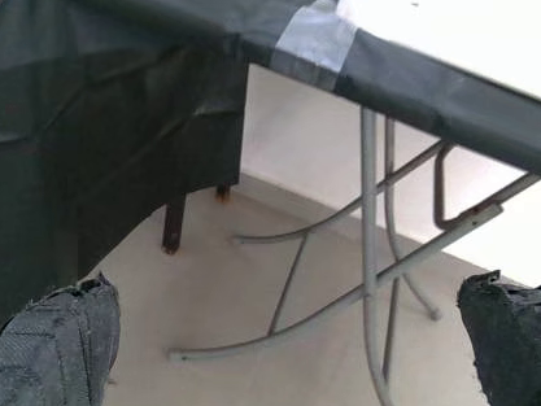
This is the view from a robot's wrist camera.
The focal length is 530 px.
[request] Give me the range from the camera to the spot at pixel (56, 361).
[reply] 2.9 inches.
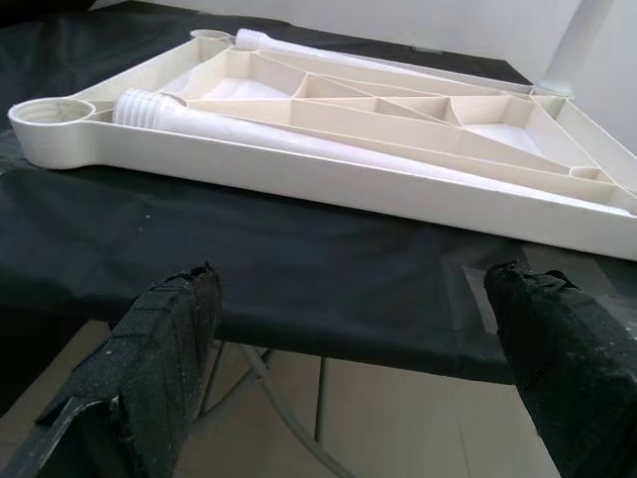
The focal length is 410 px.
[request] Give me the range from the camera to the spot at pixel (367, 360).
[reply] 7.7 inches.
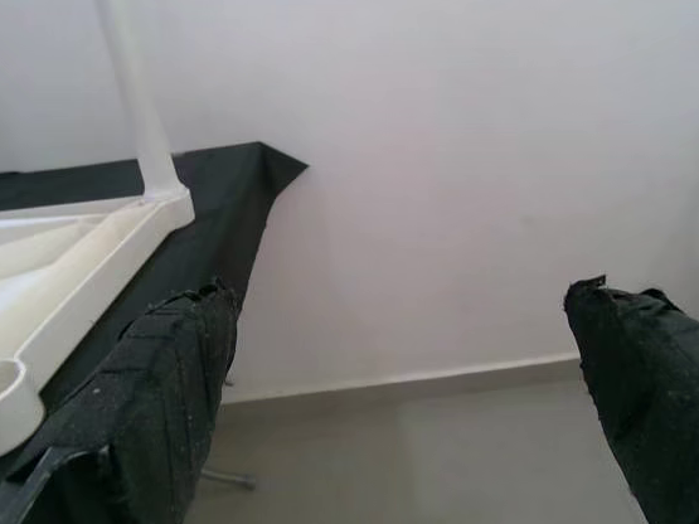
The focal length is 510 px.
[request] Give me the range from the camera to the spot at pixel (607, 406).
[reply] 3.4 inches.
